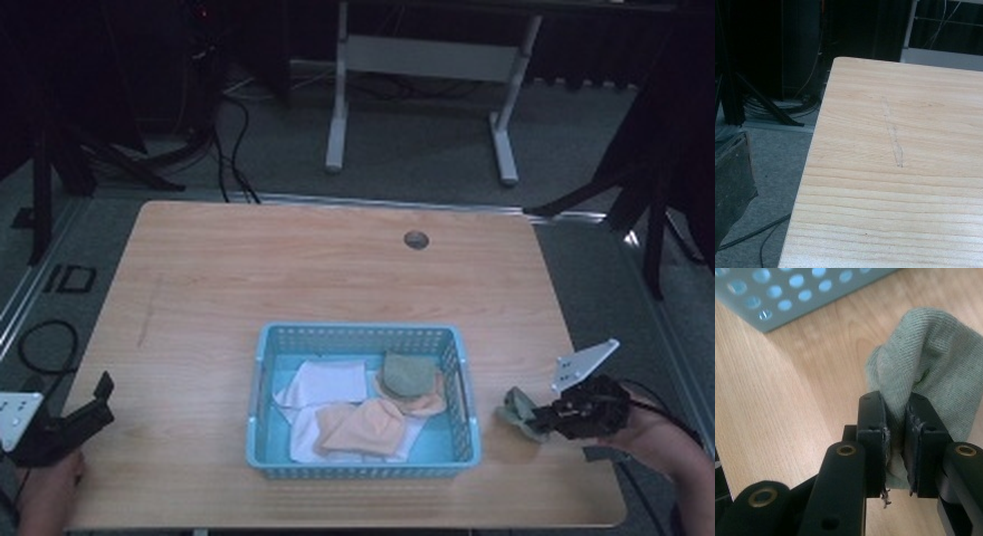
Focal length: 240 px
(1) the depth at the small grey-green cloth at pixel (935, 362)?
Solution: 10.3 cm.
(2) Pick the nearer of the spot at pixel (791, 380) and the spot at pixel (779, 286).
Solution: The spot at pixel (779, 286).
(3) The spot at pixel (718, 395) — depth?
Solution: 18.6 cm.
(4) At what distance from the camera does the spot at pixel (731, 321) appear?
Solution: 19.4 cm.
